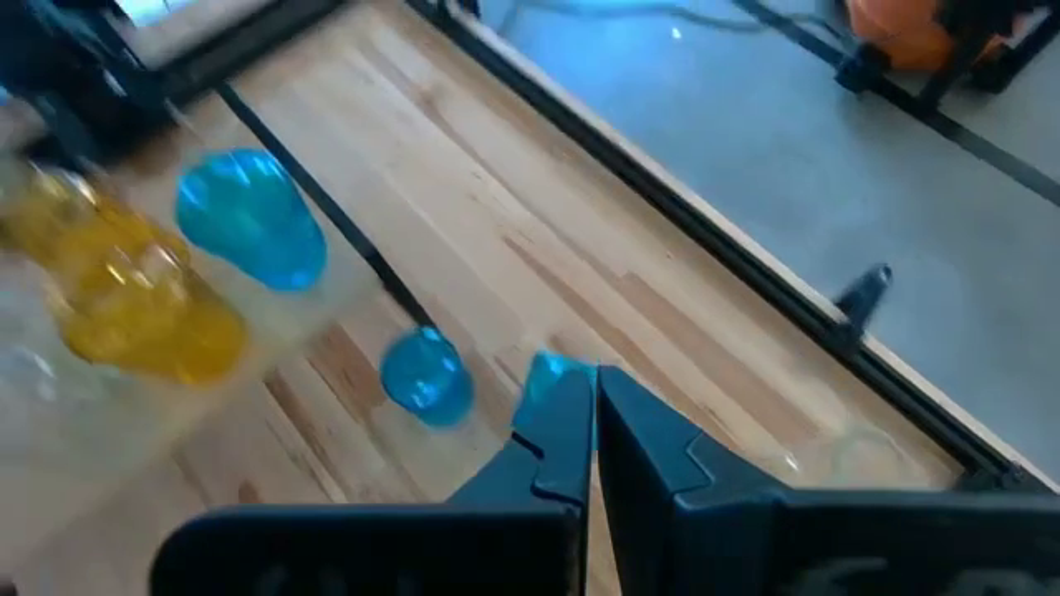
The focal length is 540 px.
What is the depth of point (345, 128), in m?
0.623
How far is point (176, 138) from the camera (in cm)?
62.6
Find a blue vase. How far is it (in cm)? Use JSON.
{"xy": [244, 217], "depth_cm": 31.0}
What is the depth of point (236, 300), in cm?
38.0
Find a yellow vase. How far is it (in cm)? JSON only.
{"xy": [144, 322], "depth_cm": 29.0}
